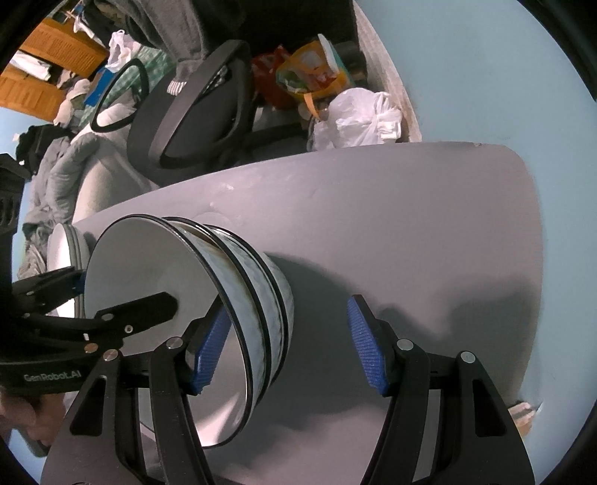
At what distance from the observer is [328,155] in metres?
0.154

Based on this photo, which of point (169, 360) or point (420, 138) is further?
point (420, 138)

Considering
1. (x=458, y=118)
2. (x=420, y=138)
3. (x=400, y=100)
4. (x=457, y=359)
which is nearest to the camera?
(x=457, y=359)

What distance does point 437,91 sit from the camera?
23.5cm

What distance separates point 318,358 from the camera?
149 mm

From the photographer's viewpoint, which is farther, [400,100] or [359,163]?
[400,100]

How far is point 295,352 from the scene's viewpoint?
0.154m

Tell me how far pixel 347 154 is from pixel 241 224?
9.4 cm

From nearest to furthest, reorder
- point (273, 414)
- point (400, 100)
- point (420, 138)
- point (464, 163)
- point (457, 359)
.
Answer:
point (457, 359)
point (464, 163)
point (273, 414)
point (420, 138)
point (400, 100)

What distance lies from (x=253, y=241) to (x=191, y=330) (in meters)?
0.095

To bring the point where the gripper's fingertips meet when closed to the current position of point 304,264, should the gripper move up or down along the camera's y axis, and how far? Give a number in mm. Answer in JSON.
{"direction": "up", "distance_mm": 21}

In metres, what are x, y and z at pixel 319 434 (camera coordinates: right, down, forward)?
(0.026, 0.163, 0.143)

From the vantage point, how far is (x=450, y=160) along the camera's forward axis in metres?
0.125

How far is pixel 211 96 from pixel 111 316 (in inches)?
21.54

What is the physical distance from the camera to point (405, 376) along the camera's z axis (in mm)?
58

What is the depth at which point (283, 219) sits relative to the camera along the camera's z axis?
0.162 metres

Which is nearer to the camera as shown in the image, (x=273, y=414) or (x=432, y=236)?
(x=432, y=236)

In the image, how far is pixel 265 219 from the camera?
166mm

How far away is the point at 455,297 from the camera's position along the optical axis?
0.121 m

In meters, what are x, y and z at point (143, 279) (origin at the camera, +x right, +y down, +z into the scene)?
(-0.088, 0.023, 0.118)

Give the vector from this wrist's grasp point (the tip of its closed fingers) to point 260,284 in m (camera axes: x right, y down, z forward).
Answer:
(-0.012, -0.020, -0.041)

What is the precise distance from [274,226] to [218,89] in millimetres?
484

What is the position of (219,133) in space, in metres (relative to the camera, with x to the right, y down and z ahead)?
(-0.146, -0.229, 0.436)

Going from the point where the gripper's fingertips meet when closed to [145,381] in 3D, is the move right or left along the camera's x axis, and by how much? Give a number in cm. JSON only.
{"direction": "left", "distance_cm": 5.2}

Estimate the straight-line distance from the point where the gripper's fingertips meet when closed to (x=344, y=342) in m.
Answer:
0.051

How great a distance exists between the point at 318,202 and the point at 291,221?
0.076ft

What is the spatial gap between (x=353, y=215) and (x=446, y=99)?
25.9 cm
